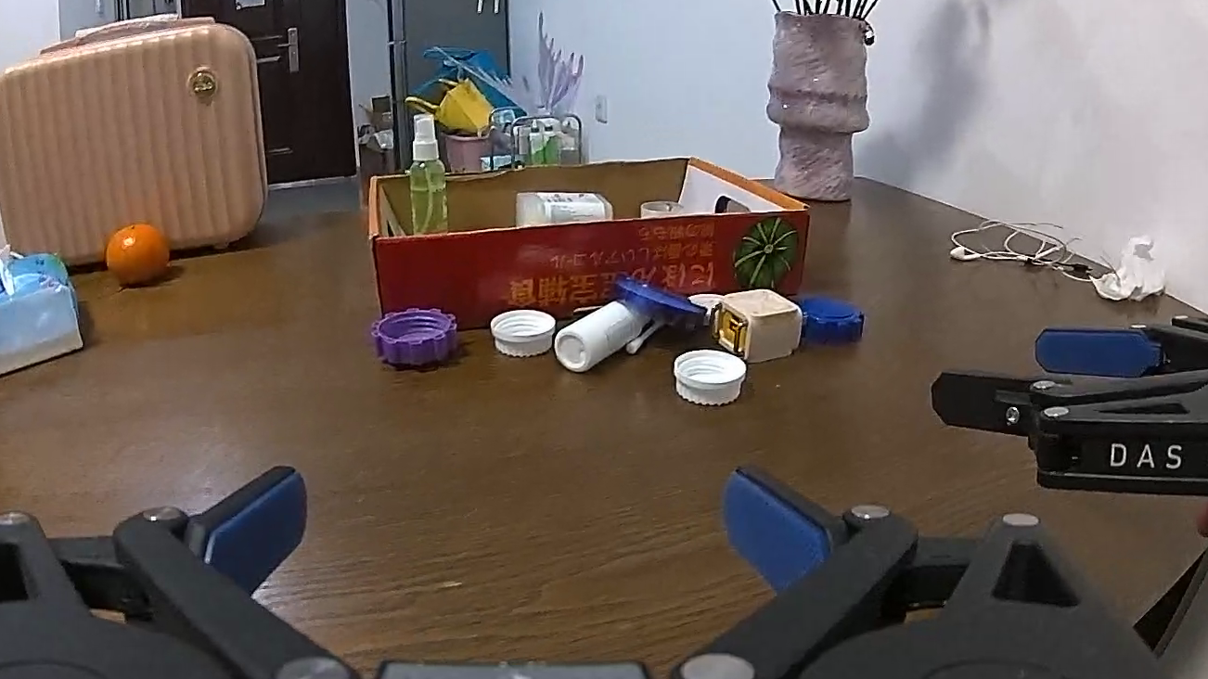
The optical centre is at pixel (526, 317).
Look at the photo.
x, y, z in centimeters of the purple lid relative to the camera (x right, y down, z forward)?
[-6.1, 2.2, 42.0]
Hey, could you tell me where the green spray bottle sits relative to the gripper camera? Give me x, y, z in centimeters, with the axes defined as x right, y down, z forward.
[-8.0, -10.1, 61.7]
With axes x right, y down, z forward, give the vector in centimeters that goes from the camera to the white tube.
[5.1, 2.0, 41.4]
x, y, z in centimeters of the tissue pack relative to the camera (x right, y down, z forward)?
[-36.9, 0.9, 41.8]
